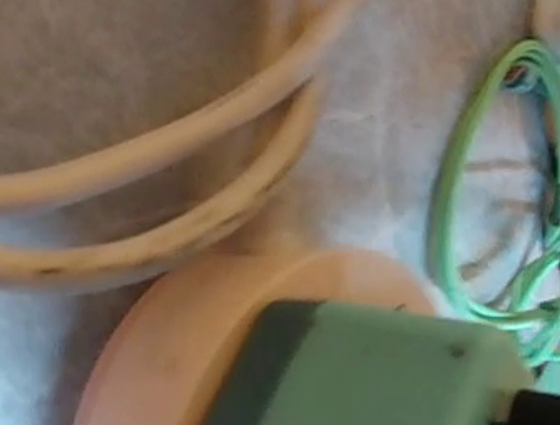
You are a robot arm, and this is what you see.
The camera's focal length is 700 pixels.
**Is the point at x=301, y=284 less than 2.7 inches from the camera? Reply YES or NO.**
NO

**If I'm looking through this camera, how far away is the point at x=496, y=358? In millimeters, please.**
roughly 101 millimeters

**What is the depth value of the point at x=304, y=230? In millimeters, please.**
roughly 178 millimeters

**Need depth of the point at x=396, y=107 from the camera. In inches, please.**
roughly 7.7 inches

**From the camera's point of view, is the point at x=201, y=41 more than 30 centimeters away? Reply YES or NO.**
NO

